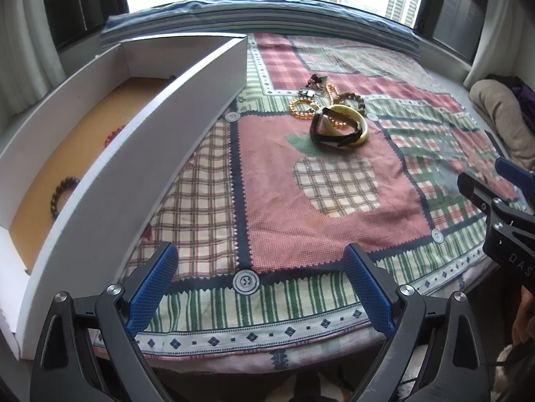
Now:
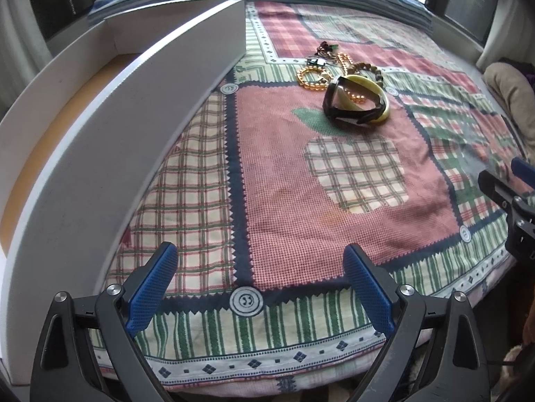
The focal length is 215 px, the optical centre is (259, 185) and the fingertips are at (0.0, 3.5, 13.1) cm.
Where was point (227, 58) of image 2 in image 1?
[230, 91]
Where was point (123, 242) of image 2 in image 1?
[145, 236]
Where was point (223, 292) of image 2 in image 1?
[228, 273]
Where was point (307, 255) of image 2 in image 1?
[293, 247]
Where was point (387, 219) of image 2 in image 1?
[360, 221]
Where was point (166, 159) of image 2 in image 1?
[181, 172]
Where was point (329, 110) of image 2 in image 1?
[314, 135]
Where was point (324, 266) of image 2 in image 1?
[308, 255]
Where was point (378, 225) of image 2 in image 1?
[352, 226]
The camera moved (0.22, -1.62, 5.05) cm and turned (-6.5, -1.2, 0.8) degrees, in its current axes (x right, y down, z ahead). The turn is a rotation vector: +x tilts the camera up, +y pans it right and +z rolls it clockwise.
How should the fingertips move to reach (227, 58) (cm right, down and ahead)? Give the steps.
Same point in image 1: (230, 91)
Lens distortion: too large to triangulate
Depth by eye: about 25.0 cm
Right of the camera: about -4.3 cm
Down from the camera: about -17.0 cm
Offset = (right, down, depth) - fingertips = (-4.3, -17.0, 25.0) - (0.0, 3.5, 13.1) = (-4.3, -20.5, 11.9) cm
Would closing now pinch that exact spot? no
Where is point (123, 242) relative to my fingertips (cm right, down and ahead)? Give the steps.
Same point in image 1: (145, 236)
Lens distortion: too large to triangulate
Depth by eye: about 15.2 cm
Right of the camera: about -11.5 cm
Down from the camera: about 4.8 cm
Offset = (right, down, depth) - fingertips = (-11.5, 4.8, 15.2) - (0.0, 3.5, 13.1) = (-11.5, 1.3, 2.1) cm
Would closing now pinch that exact spot? no
